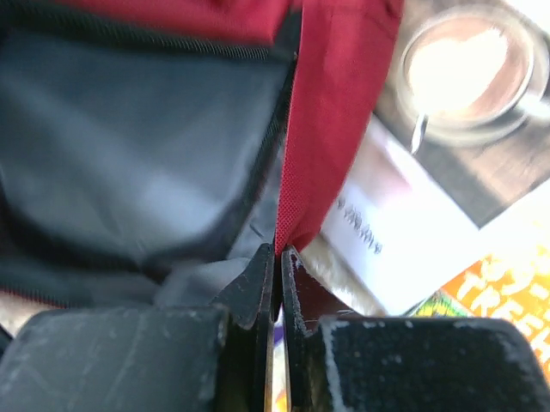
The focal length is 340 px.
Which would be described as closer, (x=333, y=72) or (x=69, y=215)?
(x=333, y=72)

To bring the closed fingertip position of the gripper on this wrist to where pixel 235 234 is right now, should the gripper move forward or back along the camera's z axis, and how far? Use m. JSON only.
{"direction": "forward", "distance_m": 0.059}

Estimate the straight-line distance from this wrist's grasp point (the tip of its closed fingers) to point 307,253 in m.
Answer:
0.061

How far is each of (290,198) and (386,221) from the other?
7.8 cm

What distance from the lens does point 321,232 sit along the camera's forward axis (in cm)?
20.6

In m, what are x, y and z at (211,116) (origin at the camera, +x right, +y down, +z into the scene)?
(-0.044, -0.060, 0.213)

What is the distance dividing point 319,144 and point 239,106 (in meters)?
0.071

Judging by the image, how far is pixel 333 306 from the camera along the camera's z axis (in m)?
0.081

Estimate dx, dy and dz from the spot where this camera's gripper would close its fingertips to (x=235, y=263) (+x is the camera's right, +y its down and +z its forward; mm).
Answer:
(-25, 13, 47)

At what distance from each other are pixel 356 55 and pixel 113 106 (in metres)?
0.168

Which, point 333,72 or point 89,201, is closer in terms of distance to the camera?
point 333,72

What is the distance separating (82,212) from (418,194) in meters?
0.220

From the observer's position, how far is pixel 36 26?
250 mm

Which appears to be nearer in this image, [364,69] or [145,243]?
[364,69]

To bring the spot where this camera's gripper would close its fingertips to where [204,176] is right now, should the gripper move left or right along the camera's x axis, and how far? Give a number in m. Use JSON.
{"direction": "left", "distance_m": 0.047}

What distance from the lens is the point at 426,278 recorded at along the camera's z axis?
19.0 centimetres

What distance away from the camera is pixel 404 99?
0.648 ft

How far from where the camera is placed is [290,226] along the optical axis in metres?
0.140

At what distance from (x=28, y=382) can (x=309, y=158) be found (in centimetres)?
13.9

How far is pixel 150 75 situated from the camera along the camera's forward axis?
0.228 m

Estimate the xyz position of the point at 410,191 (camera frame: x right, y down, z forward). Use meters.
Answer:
(0.073, -0.011, 0.193)

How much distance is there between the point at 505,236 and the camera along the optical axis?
0.181 metres

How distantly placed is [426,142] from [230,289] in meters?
0.151

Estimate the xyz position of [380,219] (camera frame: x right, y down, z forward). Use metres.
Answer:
(0.057, 0.005, 0.197)

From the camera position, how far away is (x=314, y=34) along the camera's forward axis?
0.546 feet
